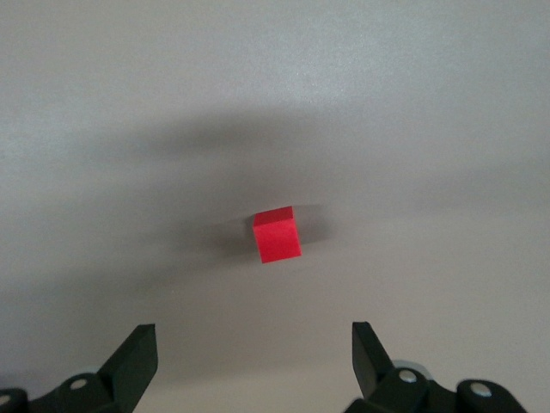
By how much should the gripper move forward to bring its tips level with the red cube? Tell me briefly.
It's 11.9cm.

Tell me how to nudge the arm so it's aiming right at the red cube. Tell me briefly.
That's 1.2cm right and 2.4cm up.

